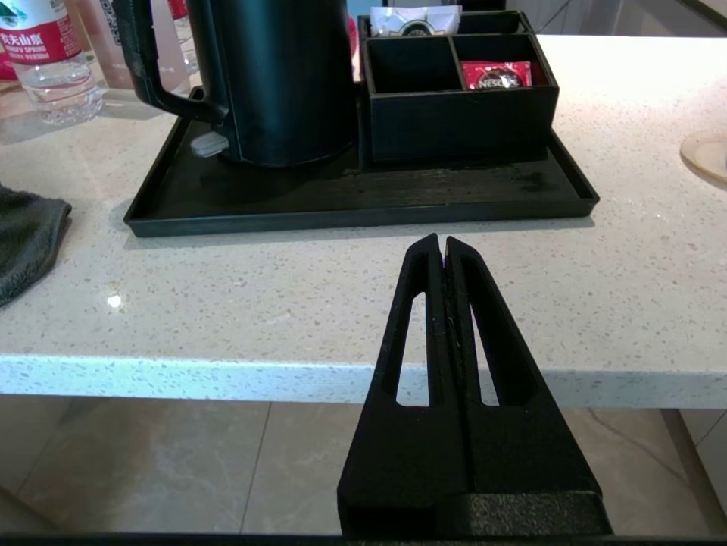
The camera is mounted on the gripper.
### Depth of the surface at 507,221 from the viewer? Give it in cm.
Approximately 38.3cm.

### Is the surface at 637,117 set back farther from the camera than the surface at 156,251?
Yes.

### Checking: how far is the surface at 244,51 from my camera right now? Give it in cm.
Approximately 37.2cm.

